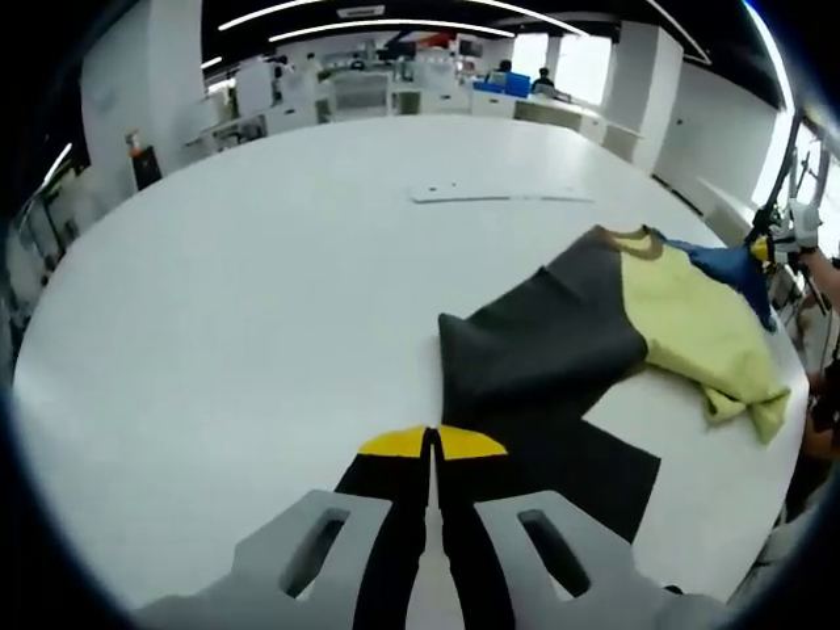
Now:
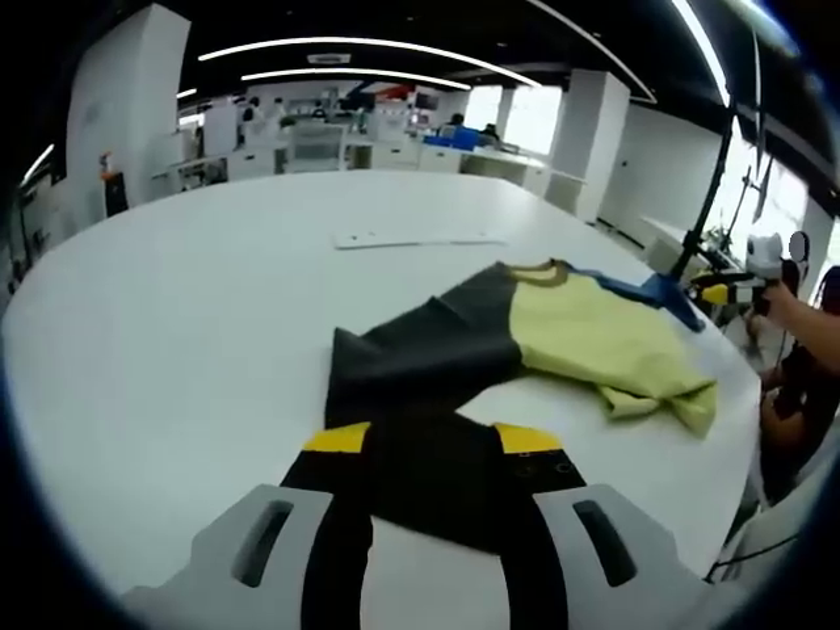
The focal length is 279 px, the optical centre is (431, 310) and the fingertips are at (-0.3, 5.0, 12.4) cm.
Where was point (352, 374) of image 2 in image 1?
[471, 372]
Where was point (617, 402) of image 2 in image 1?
[719, 406]
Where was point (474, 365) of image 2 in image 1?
[603, 362]
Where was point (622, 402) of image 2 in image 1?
[722, 406]
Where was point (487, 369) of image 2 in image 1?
[615, 366]
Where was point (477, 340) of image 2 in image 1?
[598, 326]
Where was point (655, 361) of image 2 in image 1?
[746, 360]
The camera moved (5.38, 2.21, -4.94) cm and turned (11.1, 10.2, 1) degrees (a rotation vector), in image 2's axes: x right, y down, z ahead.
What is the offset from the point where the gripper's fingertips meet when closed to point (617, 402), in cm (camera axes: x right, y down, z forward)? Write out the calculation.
Match in image 1: (719, 406)
Lens distortion: too large to triangulate
Estimated depth ~ 19.5 cm
Right of the camera ~ 16.4 cm
Down from the camera ~ 8.0 cm
Offset = (right, down, depth) - fingertips = (16.4, 8.0, 19.5) - (-0.3, 5.0, 12.4) = (16.7, 3.0, 7.1) cm
Between the fingers? no
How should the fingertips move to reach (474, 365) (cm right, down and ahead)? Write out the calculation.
Match in image 1: (603, 362)
Lens distortion: too large to triangulate
Estimated depth ~ 21.9 cm
Right of the camera = (x - centre x) * depth / focal length = (474 - 431) * 21.9 / 279 = 3.4 cm
Down from the camera = (y - centre y) * depth / focal length = (365 - 310) * 21.9 / 279 = 4.3 cm
Offset = (right, down, depth) - fingertips = (3.4, 4.3, 21.9) - (-0.3, 5.0, 12.4) = (3.7, -0.7, 9.5) cm
Between the fingers? no
